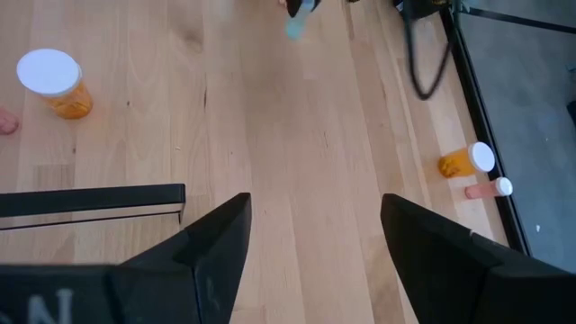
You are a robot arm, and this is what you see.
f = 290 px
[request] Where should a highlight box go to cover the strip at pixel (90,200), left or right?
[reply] Left.
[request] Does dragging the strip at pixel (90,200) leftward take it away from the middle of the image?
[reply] Yes.
